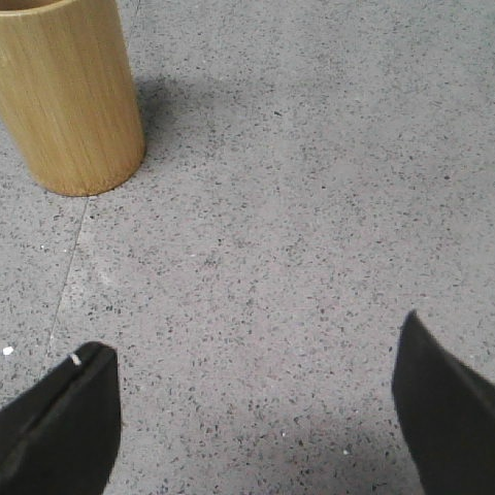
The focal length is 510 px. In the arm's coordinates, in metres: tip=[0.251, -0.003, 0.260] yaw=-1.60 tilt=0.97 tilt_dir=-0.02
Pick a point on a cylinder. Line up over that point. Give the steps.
Cylinder: at (51, 62)
Spot straight below the gripper: (263, 487)
Gap right in the picture ~ -0.096 m
Gap up in the picture ~ 0.170 m
Picture right, in the arm's axes = (cos(yaw), sin(yaw)) = (cos(-1.60), sin(-1.60)) = (-0.029, -1.000)
Picture up, in the arm's axes = (-sin(yaw), cos(yaw)) = (1.000, -0.029)
Move = gap right * picture right + gap up * picture up = -0.096 * (-0.029, -1.000) + 0.170 * (1.000, -0.029) = (0.173, 0.091) m
New position = tip + move = (0.251, -0.003) + (0.173, 0.091) = (0.424, 0.088) m
Distance to move = sqrt(0.173**2 + 0.091**2) = 0.195 m
Lined up to begin with (within 0.02 m)? 0.195 >= 0.02, so no
